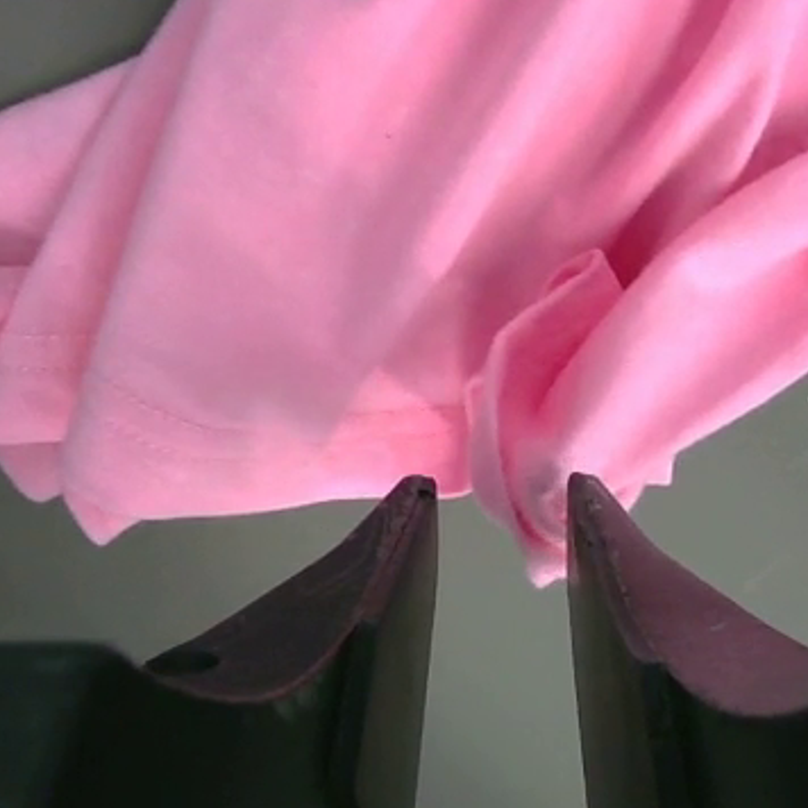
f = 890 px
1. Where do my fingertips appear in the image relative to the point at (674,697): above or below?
above
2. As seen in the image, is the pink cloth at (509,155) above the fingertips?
yes
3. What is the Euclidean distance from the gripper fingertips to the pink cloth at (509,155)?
2.5 in
